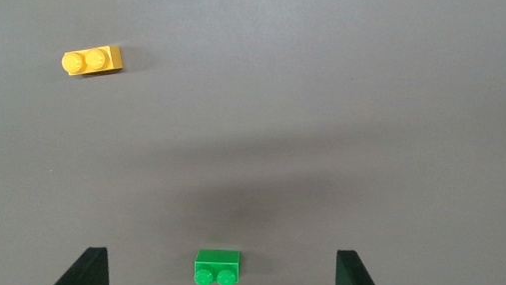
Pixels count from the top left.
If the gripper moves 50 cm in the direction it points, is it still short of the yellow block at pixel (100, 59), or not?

Nope

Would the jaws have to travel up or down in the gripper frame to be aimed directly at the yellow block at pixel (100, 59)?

Up

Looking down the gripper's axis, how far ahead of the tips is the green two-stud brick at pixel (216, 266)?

36.1 cm

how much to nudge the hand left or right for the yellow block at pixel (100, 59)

Left: 18.2 cm

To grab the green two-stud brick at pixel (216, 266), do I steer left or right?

Left

